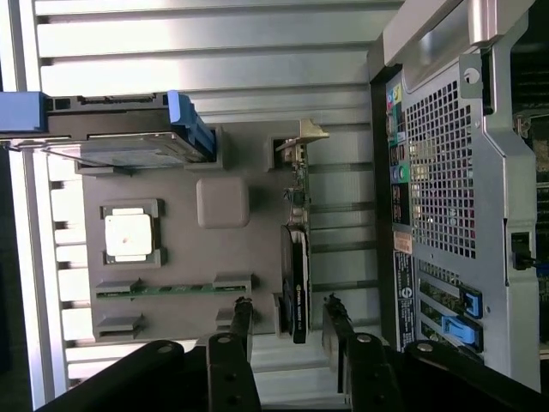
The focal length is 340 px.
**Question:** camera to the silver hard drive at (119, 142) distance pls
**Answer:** The depth is 7 inches.

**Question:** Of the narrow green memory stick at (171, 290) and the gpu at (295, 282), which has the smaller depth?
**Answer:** That would be the gpu.

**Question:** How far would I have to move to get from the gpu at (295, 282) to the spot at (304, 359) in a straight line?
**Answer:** It comes to 5 inches.

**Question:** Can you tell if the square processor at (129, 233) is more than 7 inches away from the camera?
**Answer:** Yes

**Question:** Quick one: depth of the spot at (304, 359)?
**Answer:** Around 14 inches.

